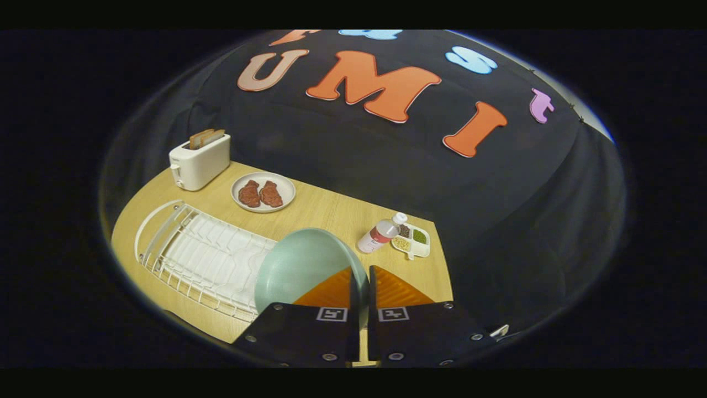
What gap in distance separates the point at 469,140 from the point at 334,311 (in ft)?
2.097

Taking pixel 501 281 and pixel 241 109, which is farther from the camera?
pixel 501 281

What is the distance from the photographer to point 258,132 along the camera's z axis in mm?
515

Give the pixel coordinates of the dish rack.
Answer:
[204, 257]

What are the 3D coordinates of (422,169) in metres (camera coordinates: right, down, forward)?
(0.223, -0.146, 0.588)

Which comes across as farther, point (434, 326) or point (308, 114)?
point (308, 114)

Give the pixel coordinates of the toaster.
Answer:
(199,160)

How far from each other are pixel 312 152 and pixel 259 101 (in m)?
0.288

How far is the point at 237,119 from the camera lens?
0.469 metres

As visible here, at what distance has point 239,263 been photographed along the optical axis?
0.327 metres

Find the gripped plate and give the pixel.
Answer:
[301,265]

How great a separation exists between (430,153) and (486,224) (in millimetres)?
559

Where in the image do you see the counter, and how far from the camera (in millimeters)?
(331, 213), 568 millimeters

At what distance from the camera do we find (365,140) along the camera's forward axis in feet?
1.730

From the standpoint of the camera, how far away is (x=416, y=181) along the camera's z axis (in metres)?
0.625

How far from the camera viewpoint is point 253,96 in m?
0.412

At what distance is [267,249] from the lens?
38.6 cm

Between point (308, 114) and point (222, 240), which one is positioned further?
point (308, 114)

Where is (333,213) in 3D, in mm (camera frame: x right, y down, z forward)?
(-78, 25, 572)

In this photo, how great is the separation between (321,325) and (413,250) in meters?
0.568

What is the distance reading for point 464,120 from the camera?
0.435 m
